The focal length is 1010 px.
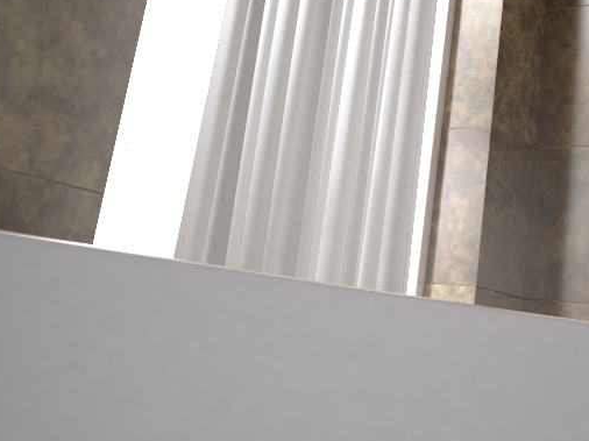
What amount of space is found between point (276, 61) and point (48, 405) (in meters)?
1.35

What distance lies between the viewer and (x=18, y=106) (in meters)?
1.43

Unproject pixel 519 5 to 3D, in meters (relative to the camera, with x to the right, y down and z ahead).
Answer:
(0.55, -0.52, 2.39)

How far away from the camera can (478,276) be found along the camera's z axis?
226cm

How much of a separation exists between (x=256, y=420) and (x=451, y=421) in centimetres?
8

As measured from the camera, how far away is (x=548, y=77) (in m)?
2.44

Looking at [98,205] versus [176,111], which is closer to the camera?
[98,205]

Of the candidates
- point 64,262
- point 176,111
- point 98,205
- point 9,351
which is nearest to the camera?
point 9,351

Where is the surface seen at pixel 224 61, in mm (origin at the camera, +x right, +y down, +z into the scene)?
(-115, -254, 1622)

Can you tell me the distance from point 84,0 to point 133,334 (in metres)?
1.15

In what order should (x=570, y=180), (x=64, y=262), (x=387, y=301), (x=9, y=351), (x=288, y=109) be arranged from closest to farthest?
(x=9, y=351)
(x=64, y=262)
(x=387, y=301)
(x=288, y=109)
(x=570, y=180)

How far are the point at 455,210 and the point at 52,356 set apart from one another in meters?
1.97

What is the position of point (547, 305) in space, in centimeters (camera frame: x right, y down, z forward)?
(58, 19, 235)

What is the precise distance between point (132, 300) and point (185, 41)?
2.48 m

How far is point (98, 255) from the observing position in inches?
17.7

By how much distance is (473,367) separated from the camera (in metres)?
0.47

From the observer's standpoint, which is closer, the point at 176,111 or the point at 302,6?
the point at 302,6

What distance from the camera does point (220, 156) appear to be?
162 cm

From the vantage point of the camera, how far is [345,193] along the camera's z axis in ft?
6.04

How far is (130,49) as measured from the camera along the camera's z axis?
5.10ft

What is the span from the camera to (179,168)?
2.78 metres

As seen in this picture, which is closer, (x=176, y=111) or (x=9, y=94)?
(x=9, y=94)

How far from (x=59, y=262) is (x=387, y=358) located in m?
0.15
